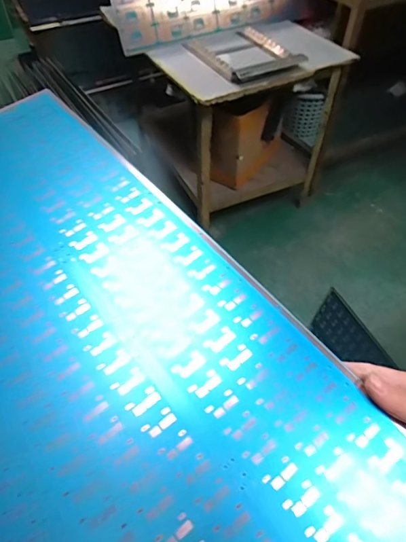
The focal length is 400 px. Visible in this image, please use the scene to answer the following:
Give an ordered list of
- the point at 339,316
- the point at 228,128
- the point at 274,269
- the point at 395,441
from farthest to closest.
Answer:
the point at 274,269 → the point at 228,128 → the point at 339,316 → the point at 395,441

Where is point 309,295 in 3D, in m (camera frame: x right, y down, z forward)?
(0.302, 0.070, 1.145)

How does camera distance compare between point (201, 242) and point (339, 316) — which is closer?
point (201, 242)

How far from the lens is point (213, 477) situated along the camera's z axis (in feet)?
0.890

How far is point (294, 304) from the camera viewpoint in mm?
1113

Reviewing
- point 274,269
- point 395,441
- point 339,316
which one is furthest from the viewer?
point 274,269

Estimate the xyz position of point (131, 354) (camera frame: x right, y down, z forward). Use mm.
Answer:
(-56, 65, 316)

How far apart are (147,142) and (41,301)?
1.272 meters

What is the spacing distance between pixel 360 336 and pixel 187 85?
67.1 centimetres

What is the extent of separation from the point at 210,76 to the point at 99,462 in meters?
0.885

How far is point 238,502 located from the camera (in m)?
0.264

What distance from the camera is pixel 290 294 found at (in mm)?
1150

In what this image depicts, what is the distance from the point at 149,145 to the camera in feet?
4.910

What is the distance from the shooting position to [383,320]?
3.618ft

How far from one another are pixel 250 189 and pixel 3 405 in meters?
1.051

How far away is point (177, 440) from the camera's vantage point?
0.930ft

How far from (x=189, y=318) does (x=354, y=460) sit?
0.153m

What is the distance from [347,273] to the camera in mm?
1192

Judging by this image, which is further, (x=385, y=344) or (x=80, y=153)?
(x=385, y=344)

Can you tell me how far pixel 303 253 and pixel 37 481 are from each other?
1.080m

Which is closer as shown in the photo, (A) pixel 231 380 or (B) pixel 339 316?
(A) pixel 231 380

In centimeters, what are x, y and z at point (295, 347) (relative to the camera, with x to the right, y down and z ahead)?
(7.2, 5.9, 31.3)

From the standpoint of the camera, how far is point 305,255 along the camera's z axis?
4.080ft
